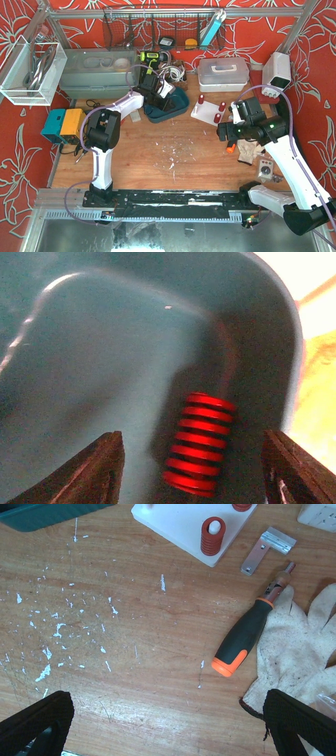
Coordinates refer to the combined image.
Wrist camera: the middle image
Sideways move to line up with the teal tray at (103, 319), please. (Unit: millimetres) 59 millimetres to the left
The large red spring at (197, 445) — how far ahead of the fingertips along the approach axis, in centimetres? 3.9 centimetres
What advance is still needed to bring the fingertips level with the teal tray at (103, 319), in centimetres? 9.5 centimetres
